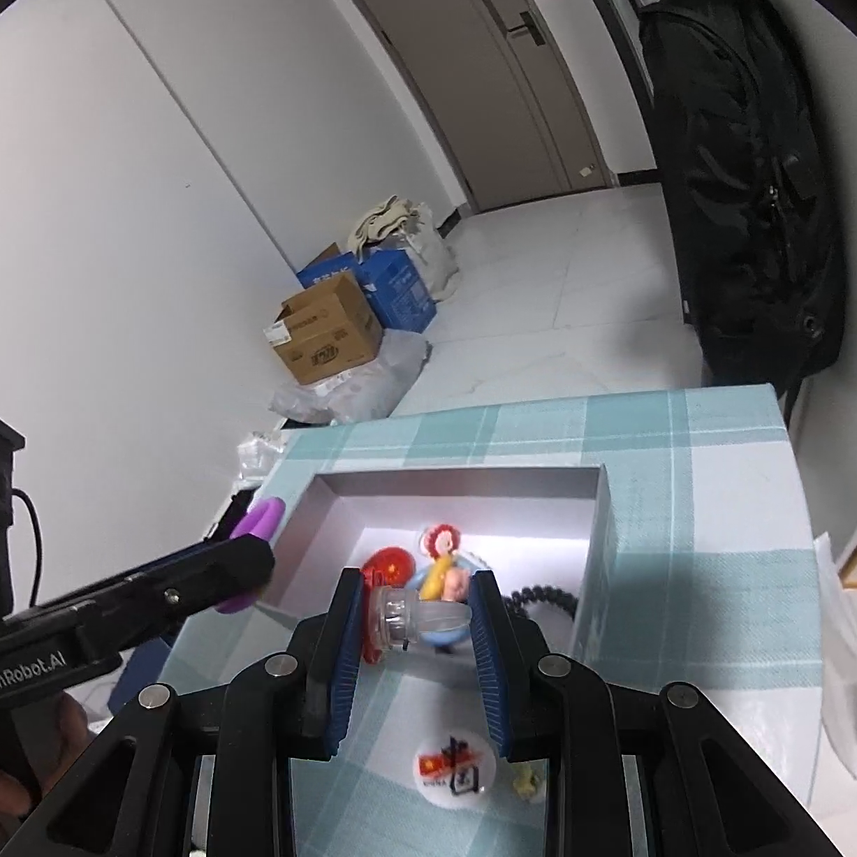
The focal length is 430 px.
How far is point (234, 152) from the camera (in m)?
1.010
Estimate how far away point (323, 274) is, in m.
1.256
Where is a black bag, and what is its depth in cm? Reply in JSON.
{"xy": [728, 178], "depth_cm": 21.3}
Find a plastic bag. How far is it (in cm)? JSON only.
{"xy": [364, 392], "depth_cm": 110.7}
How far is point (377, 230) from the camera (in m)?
1.277
